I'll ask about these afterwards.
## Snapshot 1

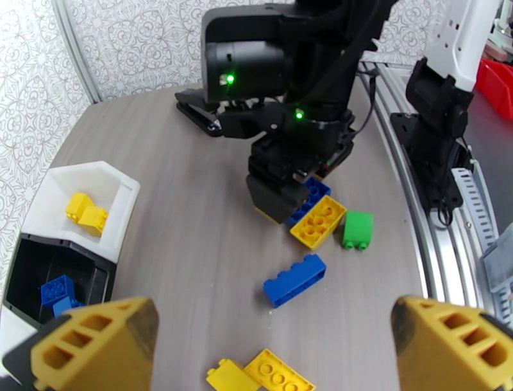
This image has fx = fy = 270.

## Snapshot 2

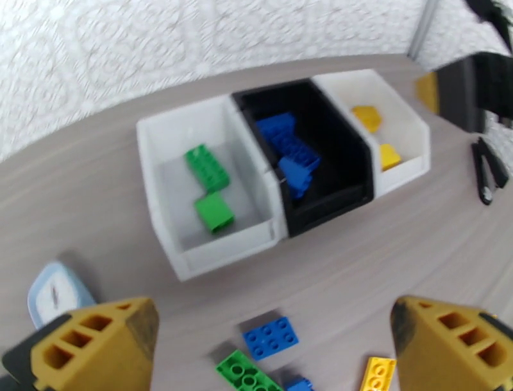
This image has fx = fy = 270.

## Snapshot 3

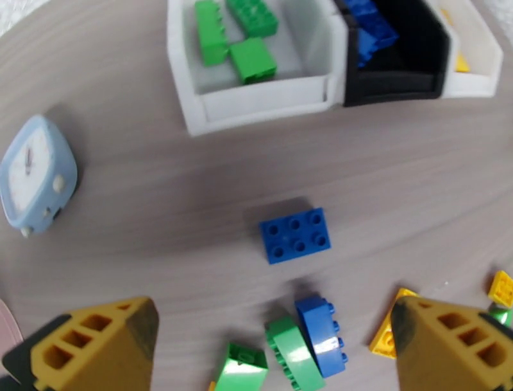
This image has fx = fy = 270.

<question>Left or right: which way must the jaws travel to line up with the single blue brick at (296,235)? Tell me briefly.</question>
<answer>The single blue brick at (296,235)? right.</answer>
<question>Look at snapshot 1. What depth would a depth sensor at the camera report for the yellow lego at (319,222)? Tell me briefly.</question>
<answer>Close to 29.9 cm.</answer>
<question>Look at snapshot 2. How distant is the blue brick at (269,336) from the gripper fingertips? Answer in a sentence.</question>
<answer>It's 16.7 cm.</answer>
